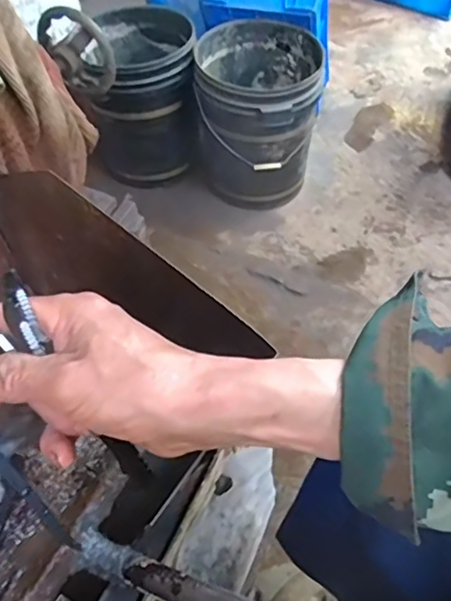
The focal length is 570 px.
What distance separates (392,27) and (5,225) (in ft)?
8.387

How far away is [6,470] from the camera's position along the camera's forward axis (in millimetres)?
392

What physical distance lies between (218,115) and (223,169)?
197 millimetres

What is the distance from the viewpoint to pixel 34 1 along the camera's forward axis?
5.518 feet

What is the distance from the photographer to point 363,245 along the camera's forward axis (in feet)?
5.784

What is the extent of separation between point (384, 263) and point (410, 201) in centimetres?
34.1

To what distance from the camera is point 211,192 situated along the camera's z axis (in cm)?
199.0

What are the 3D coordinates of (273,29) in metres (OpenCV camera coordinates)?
(0.144, -0.810, 1.735)

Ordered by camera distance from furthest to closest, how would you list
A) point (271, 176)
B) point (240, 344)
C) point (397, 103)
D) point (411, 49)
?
1. point (411, 49)
2. point (397, 103)
3. point (271, 176)
4. point (240, 344)

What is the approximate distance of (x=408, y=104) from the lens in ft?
7.370

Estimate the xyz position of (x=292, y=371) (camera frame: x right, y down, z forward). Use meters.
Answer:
(0.033, 0.035, 0.282)

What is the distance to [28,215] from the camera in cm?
52.9

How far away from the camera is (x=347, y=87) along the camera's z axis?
2387 millimetres

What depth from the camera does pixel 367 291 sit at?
5.328 feet

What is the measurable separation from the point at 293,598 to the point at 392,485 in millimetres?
512

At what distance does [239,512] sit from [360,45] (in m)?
2.422

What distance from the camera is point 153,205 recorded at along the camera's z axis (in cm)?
199.5

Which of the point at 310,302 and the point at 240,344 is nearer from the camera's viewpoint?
the point at 240,344

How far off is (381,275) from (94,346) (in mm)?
1467

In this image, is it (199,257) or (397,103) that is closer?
(199,257)

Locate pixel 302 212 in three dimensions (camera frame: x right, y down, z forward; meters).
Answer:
(0.251, -0.286, 1.871)

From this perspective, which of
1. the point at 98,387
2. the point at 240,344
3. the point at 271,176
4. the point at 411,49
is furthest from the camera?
the point at 411,49

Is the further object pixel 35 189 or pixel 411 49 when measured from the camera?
pixel 411 49
